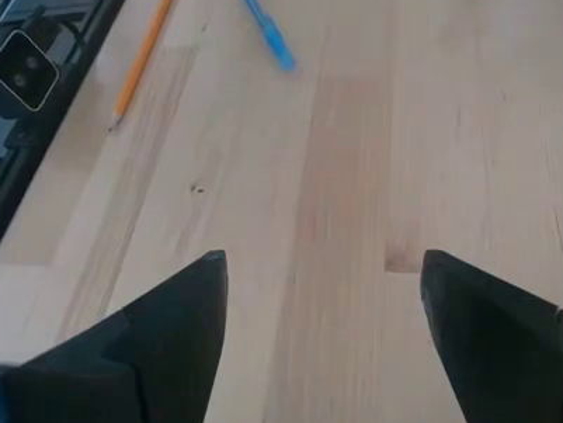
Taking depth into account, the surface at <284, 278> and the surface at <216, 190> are 70mm apart.
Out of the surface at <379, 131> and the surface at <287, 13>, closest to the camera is the surface at <379, 131>.
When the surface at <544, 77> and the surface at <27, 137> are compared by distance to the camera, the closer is the surface at <544, 77>.
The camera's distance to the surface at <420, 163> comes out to 236mm.
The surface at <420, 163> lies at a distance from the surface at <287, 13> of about 164mm.
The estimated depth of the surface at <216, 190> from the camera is 261mm.
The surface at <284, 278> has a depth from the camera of 223mm.
